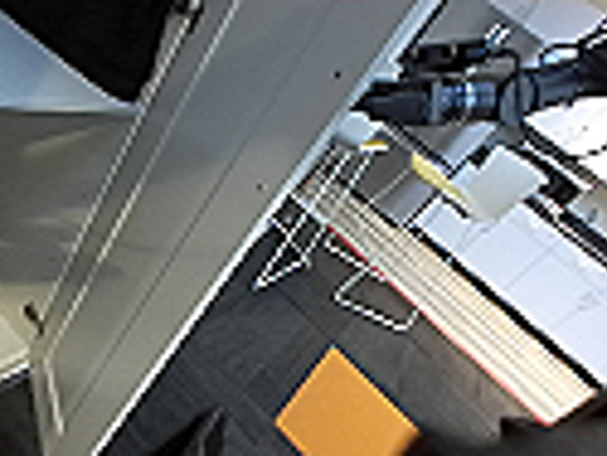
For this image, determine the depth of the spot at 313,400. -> It's about 160.2 cm away.
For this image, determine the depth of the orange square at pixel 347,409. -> It's about 166.6 cm away.
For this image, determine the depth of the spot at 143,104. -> It's about 69.8 cm away.
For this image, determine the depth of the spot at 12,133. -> It's about 88.0 cm away.
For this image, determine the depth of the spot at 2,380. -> It's about 108.2 cm away.
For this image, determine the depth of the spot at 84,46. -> It's about 61.9 cm away.
